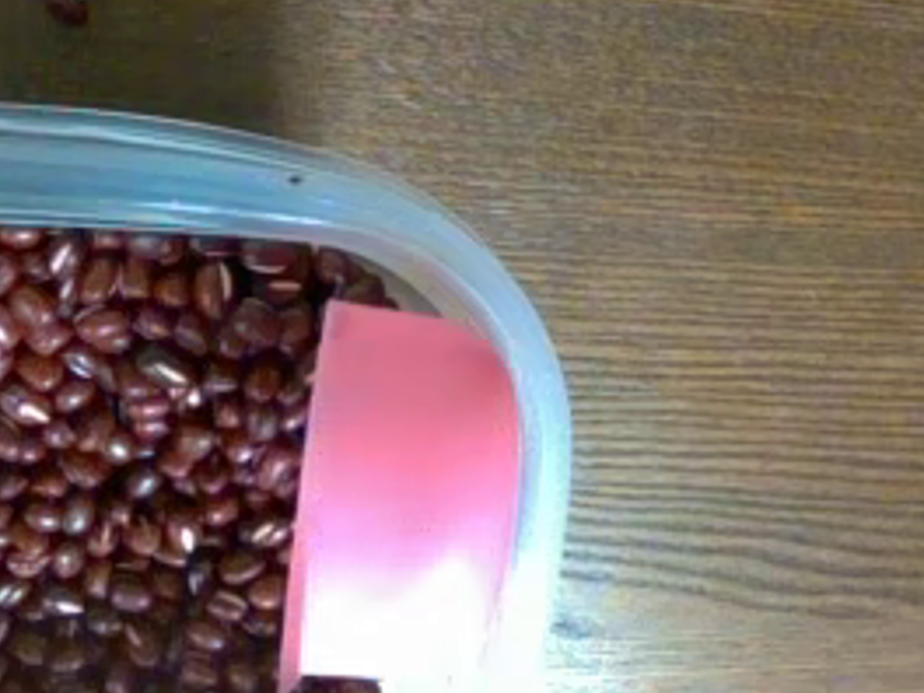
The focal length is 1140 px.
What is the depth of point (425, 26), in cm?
20.6
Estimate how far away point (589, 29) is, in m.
0.213
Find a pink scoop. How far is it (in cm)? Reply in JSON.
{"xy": [404, 544], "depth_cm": 14.1}
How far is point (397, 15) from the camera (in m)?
0.204
